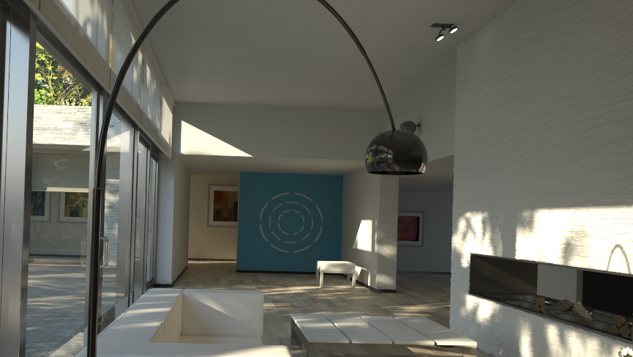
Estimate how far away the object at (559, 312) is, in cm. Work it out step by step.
Opposite edges: (548, 312), (574, 314)
Real size ≈ 20.5 cm
Size in pixels = sqrt((574 - 548)^2 + (314 - 312)^2) = 26 px
Focal length ≈ 650 px
Distance from the camera = focal length * real size / size in pixels = 650 * 20.5 / 26 = 512.5 cm
